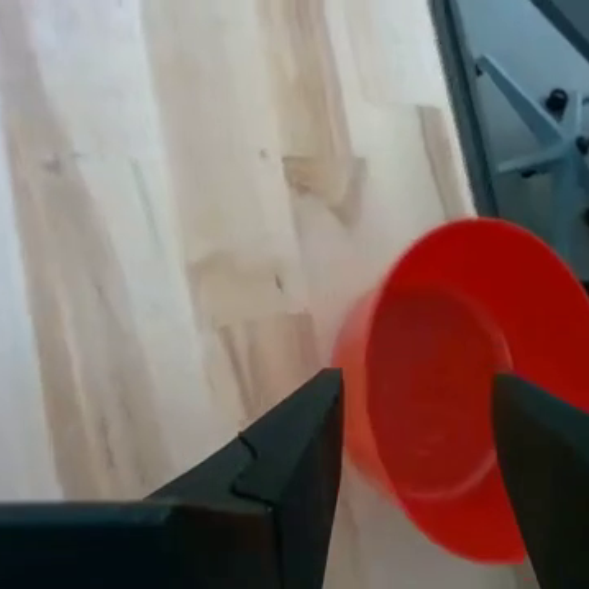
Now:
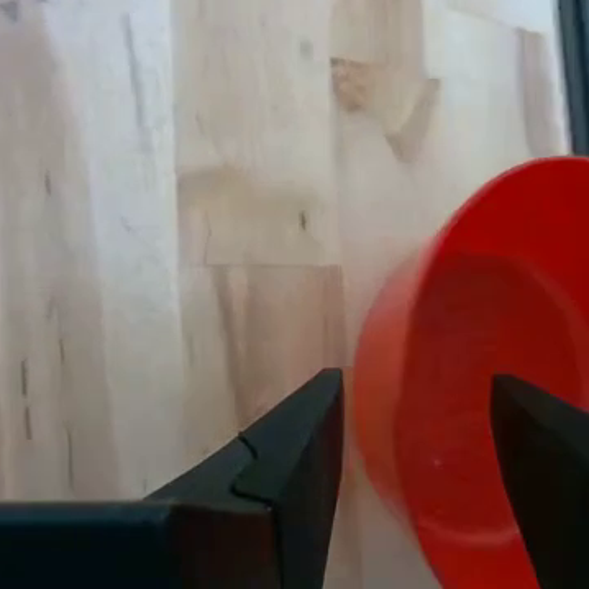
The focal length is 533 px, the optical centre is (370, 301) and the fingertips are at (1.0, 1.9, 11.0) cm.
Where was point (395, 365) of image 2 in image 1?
[361, 379]
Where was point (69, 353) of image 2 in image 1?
[131, 405]
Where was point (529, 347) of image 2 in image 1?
[457, 350]
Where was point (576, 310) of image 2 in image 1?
[488, 318]
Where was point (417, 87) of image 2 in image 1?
[349, 167]
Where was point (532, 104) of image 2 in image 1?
[437, 162]
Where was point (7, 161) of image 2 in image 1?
[68, 276]
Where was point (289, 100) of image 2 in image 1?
[256, 195]
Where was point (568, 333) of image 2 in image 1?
[485, 335]
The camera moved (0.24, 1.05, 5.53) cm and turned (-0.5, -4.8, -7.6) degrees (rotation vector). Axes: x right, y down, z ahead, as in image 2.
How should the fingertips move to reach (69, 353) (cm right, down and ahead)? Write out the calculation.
In image 1: (131, 405)
Lens distortion: small
Corrected for the turn = (131, 405) rotated by (0.5, 4.8, 7.6) degrees = (172, 368)
Disparity in x = 172 − 69 = 103 px
Pixels from centre = 172 − 370 = -198 px
Depth = (focal length × move right − pixels from centre × move ahead) ÷ disparity = (533 × 0.24 − (-198) × 5.53) ÷ 103 = (127.92 − (-1094.94)) ÷ 103 = 1222.86 ÷ 103 = 11.9 cm
Right of the camera = (x − centre x) × depth ÷ focal length = (69 − 370) × 11.9 ÷ 533 = -6.7 cm
Down from the camera = (y − centre y) × depth ÷ focal length = (353 − 301) × 11.9 ÷ 533 = 1.2 cm
Offset = (right, down, depth) − fingertips = (-6.7, 1.2, 11.9) − (1.0, 1.9, 11.0) = (-7.7, -0.7, 0.9) cm
If I closed now, would that point be between the fingertips? no
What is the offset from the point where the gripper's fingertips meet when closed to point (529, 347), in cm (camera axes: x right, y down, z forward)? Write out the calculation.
In image 1: (457, 350)
Lens distortion: small
Corrected for the turn = (457, 350) rotated by (0.5, 4.8, 7.6) degrees = (496, 360)
Disparity in x = 496 − 529 = -33 px
Pixels from centre = 496 − 370 = 126 px
Depth = (focal length × move right − pixels from centre × move ahead) ÷ disparity = (533 × 0.24 − 126 × 5.53) ÷ (-33) = (127.92 − 696.78) ÷ (-33) = -568.86 ÷ (-33) = 17.2 cm
Right of the camera = (x − centre x) × depth ÷ focal length = (529 − 370) × 17.2 ÷ 533 = 5.1 cm
Down from the camera = (y − centre y) × depth ÷ focal length = (347 − 301) × 17.2 ÷ 533 = 1.5 cm
Offset = (right, down, depth) − fingertips = (5.1, 1.5, 17.2) − (1.0, 1.9, 11.0) = (4.1, -0.4, 6.2) cm
If I closed now, would that point be between the fingertips? no
